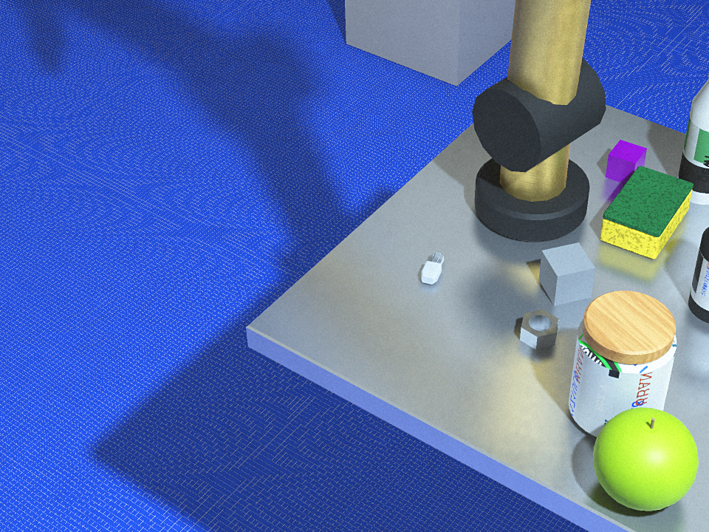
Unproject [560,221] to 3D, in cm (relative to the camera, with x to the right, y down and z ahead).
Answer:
(20.3, -4.4, 126.0)

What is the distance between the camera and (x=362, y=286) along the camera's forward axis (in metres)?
1.235

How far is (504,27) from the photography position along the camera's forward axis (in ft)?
8.889

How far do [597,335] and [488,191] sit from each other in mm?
297

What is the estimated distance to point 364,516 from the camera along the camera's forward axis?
72.56 inches

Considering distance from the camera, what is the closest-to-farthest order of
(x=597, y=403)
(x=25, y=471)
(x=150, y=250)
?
1. (x=597, y=403)
2. (x=25, y=471)
3. (x=150, y=250)

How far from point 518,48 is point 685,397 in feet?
1.141

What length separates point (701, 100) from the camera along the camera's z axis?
1.249 m

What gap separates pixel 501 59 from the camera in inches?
106.80

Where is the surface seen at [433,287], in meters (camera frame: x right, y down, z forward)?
(0.077, 0.021, 1.231)

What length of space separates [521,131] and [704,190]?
0.758ft

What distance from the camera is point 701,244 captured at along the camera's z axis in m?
1.151

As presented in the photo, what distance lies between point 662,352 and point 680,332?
0.554ft

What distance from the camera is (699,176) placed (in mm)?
1292

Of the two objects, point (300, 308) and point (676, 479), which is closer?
point (676, 479)

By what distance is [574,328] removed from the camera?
46.68 inches

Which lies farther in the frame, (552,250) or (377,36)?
(377,36)
